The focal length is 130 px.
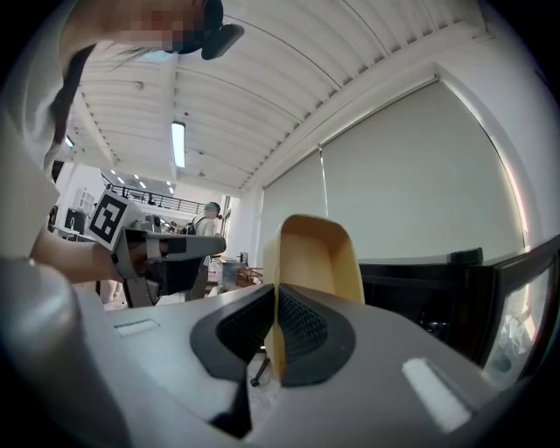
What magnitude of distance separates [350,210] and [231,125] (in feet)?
6.850

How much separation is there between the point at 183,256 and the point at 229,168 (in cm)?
318.1

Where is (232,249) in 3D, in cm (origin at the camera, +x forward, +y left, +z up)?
(374.5, 135.3, -89.1)

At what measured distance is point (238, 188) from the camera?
3804 millimetres

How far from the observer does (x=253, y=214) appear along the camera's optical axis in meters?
2.901

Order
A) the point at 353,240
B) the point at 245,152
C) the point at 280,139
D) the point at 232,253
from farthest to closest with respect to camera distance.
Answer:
the point at 232,253, the point at 245,152, the point at 280,139, the point at 353,240

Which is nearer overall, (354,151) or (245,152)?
(354,151)

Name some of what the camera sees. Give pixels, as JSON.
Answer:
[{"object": "container", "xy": [314, 268]}]

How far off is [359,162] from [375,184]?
0.333 metres

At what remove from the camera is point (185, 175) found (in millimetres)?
2978

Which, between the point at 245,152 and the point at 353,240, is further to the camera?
the point at 245,152

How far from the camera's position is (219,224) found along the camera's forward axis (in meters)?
7.809

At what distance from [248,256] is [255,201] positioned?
4.042ft

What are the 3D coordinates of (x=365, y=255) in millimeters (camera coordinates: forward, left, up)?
(1068, -800, -325)

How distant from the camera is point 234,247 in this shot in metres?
3.666

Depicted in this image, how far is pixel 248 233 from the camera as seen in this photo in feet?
9.552

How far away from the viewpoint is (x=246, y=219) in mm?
3206

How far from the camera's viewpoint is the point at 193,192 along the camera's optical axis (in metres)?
7.216
